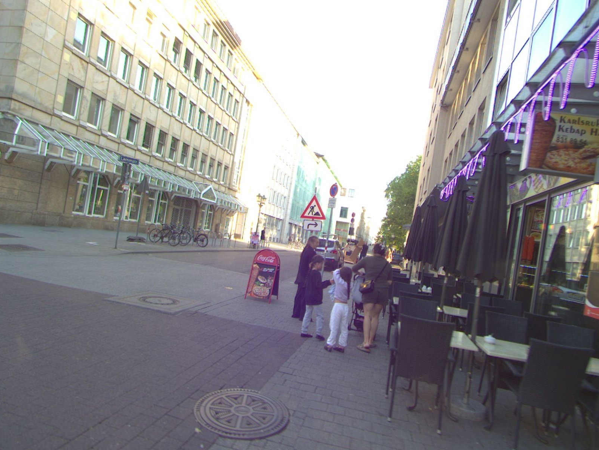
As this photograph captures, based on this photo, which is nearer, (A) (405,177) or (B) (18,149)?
(B) (18,149)

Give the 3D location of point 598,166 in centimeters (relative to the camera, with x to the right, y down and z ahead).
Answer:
(342, -64, 426)

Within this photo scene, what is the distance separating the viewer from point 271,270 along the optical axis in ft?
26.5

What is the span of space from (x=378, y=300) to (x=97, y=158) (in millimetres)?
16912

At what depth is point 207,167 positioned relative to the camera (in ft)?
102

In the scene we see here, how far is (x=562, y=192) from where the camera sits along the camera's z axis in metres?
5.85

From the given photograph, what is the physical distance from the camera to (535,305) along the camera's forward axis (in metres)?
7.53

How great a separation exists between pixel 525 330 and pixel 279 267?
16.7ft

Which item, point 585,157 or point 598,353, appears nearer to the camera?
point 598,353

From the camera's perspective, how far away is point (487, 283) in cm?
355

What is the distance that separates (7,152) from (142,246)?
20.7ft

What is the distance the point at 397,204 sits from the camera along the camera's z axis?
194 ft

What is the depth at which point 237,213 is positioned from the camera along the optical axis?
4213 centimetres

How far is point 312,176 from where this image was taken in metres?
70.9

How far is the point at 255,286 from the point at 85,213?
50.9 ft

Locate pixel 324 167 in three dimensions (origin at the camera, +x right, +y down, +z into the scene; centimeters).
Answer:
(540, -1178, 7992)

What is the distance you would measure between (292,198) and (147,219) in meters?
36.0

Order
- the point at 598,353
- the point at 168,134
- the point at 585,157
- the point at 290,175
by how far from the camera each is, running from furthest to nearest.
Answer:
1. the point at 290,175
2. the point at 168,134
3. the point at 585,157
4. the point at 598,353

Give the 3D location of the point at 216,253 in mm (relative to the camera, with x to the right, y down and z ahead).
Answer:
(-4364, 1437, 19485)

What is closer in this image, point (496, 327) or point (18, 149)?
point (496, 327)

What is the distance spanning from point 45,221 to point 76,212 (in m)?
2.28

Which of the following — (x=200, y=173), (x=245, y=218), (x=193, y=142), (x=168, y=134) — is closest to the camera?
(x=168, y=134)

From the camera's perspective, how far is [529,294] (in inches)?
299
